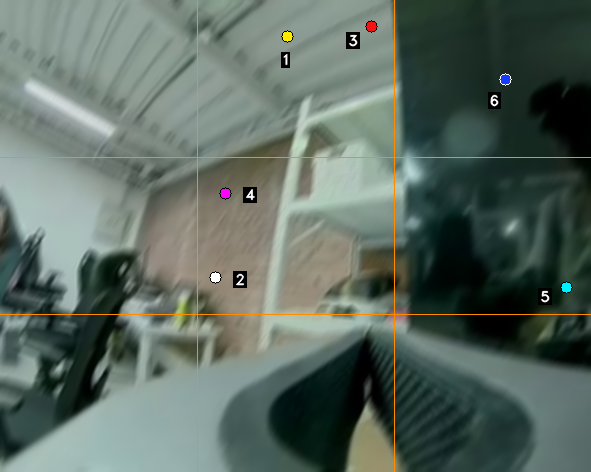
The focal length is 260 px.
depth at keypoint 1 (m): 1.67
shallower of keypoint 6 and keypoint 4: keypoint 6
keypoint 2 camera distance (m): 2.49
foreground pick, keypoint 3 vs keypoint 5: keypoint 5
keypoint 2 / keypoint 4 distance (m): 0.89
